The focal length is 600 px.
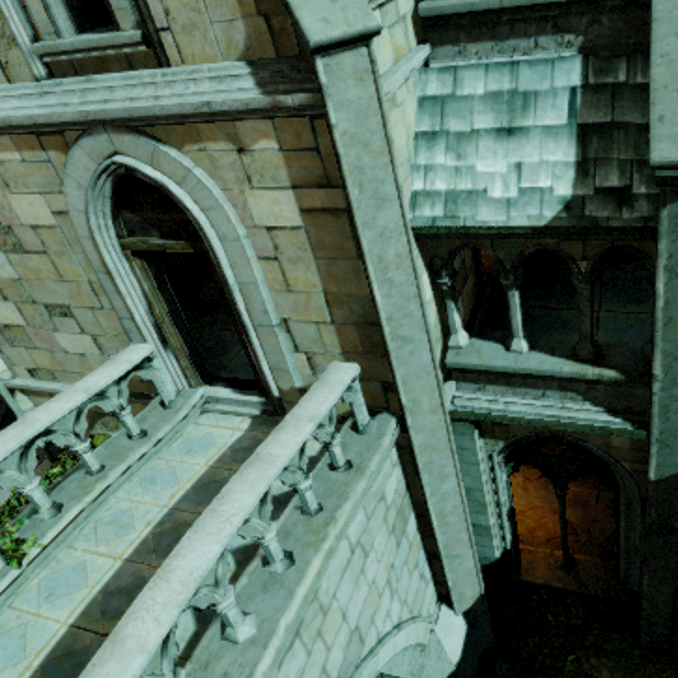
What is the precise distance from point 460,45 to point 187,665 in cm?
714

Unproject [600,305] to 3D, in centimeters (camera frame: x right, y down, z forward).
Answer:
(474, -60, 1023)

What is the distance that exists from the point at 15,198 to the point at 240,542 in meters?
5.21

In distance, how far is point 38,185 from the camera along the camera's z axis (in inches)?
313

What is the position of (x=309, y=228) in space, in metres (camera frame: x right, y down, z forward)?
(-0.29, -1.24, 6.60)

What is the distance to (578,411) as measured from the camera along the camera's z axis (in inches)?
334

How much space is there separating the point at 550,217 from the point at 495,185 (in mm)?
779

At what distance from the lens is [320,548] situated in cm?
647

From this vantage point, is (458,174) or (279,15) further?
(458,174)

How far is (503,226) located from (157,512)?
5.36 m

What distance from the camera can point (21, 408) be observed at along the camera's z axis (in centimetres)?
1181

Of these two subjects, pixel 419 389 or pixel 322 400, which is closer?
pixel 322 400

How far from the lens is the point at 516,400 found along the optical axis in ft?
29.1

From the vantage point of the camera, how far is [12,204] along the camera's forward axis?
27.6 ft

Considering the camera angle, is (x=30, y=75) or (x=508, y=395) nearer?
(x=30, y=75)

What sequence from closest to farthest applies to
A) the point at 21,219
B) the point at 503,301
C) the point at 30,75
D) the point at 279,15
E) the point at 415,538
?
the point at 279,15 → the point at 30,75 → the point at 21,219 → the point at 415,538 → the point at 503,301

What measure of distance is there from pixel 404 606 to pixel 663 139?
7172 mm

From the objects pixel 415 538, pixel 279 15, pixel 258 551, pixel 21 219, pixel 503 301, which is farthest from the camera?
pixel 503 301

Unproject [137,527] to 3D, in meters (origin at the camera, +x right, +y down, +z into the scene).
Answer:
(-2.23, 2.09, 7.78)

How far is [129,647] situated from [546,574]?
359 inches

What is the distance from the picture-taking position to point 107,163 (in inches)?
276

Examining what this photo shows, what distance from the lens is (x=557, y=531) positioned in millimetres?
12564

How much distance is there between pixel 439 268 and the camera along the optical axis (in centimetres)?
809
